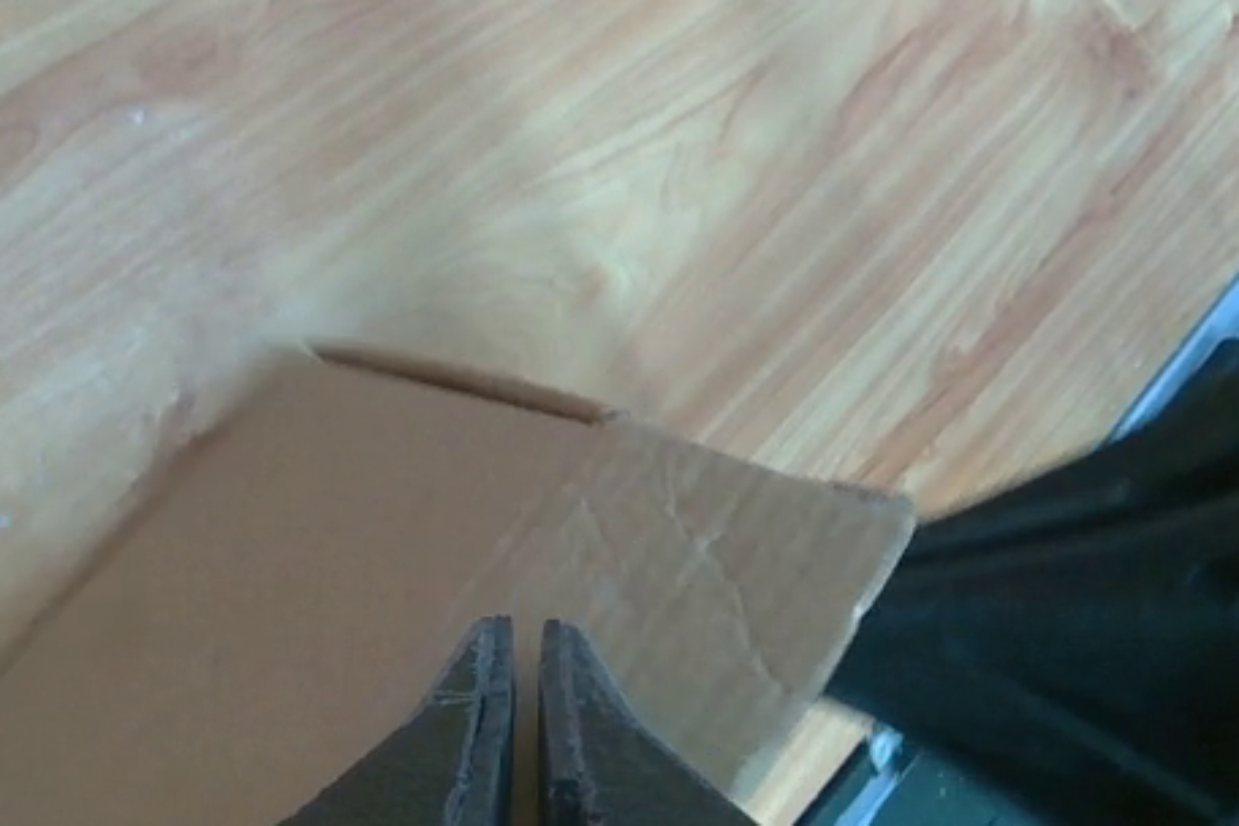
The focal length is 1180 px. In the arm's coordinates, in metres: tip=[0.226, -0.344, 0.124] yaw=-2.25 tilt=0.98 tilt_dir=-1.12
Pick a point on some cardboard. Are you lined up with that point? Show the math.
Cardboard: pixel (414, 495)
Going straight down, the gripper lands at: (363, 601)
Error right in the image ≈ 0.015 m
Error up in the image ≈ 0.017 m
Image right, in the arm's axes = (cos(yaw), sin(yaw)) = (cos(-2.25), sin(-2.25)) = (-0.628, -0.778)
Image up, in the arm's axes = (-sin(yaw), cos(yaw)) = (0.778, -0.628)
Move = error right × image right + error up × image up = 0.015 × (-0.628, -0.778) + 0.017 × (0.778, -0.628) = (0.004, -0.022) m
New position = tip + move = (0.226, -0.344) + (0.004, -0.022) = (0.230, -0.366) m
Distance to move = √(0.004² + (-0.022)²) = 0.022 m
Lined up (within 0.02 m)? 0.022 ≥ 0.02, so no
